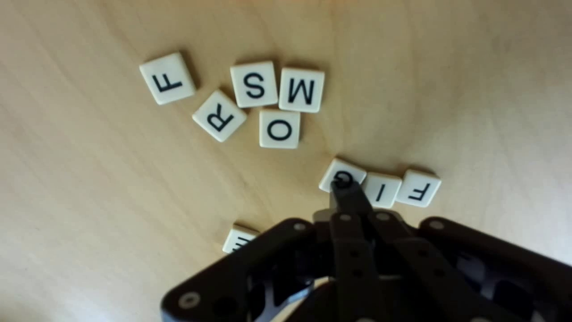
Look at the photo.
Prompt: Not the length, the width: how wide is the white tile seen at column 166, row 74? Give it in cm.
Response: About 1.9 cm.

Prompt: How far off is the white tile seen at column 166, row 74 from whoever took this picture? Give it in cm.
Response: It's 14.0 cm away.

